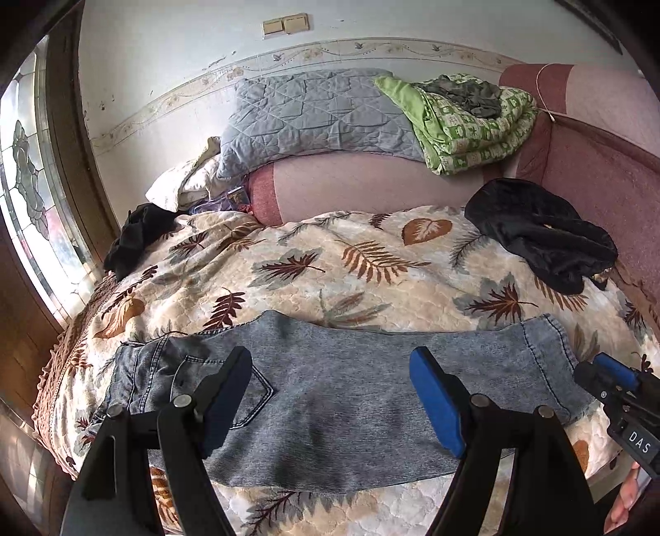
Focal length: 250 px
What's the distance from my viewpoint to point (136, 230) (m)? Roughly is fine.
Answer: 0.64 m
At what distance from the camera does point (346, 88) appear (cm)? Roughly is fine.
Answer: 60 cm
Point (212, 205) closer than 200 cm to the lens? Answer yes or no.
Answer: yes
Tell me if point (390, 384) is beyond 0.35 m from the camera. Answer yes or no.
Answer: no
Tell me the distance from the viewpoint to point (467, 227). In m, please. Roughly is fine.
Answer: 0.53 m
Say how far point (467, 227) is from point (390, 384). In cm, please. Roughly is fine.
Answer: 46 cm
